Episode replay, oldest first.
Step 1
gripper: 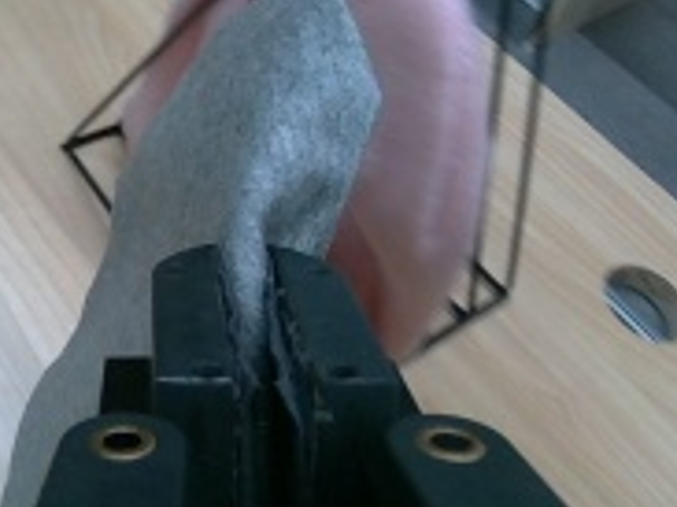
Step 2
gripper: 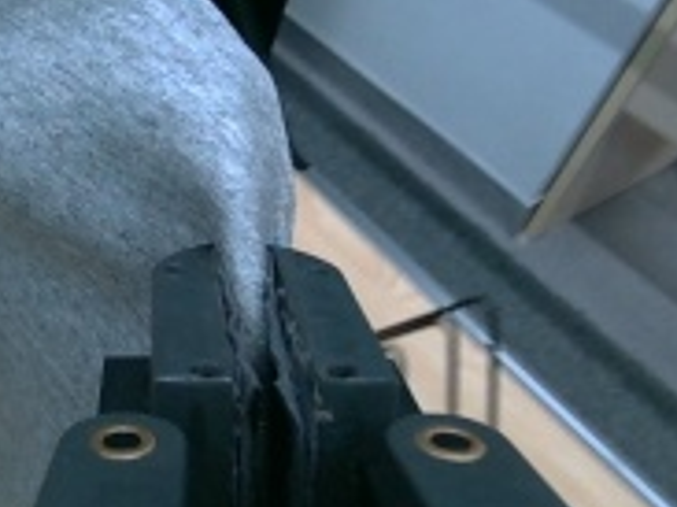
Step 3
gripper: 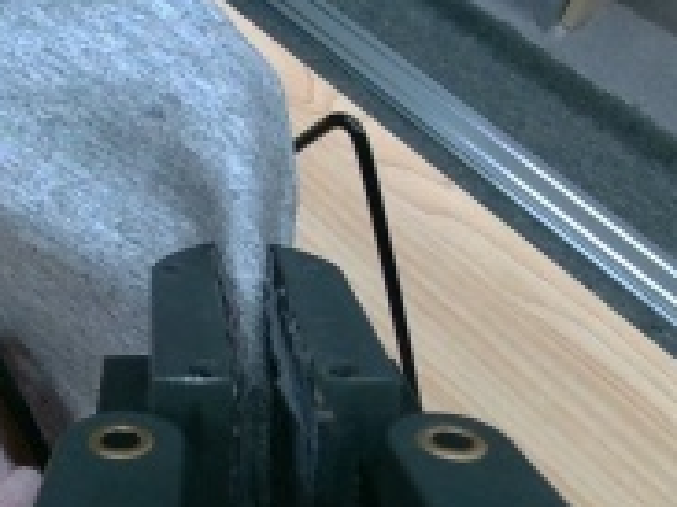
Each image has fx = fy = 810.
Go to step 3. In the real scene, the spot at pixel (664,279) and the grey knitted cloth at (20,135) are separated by 114.2 centimetres, point to point.
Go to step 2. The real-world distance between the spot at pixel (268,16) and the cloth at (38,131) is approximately 160.5 centimetres.
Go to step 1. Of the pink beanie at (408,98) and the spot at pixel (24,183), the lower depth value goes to the pink beanie at (408,98).
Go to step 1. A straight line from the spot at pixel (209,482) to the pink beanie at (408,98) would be 19.8 centimetres long.
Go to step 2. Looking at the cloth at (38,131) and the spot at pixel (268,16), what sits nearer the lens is the cloth at (38,131).
